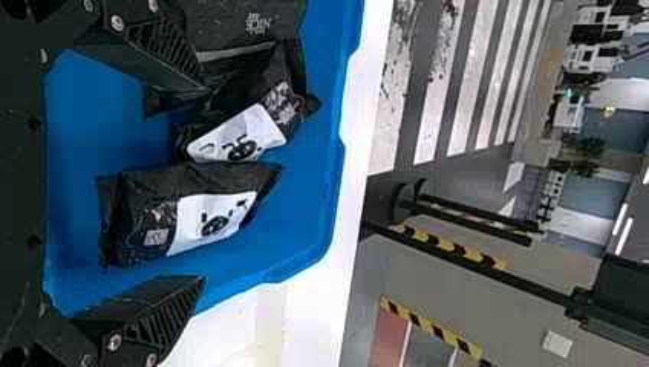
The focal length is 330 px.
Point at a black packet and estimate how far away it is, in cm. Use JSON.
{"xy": [179, 205], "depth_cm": 22.7}
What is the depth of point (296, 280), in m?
0.44
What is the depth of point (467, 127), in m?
3.37
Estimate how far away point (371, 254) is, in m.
2.38
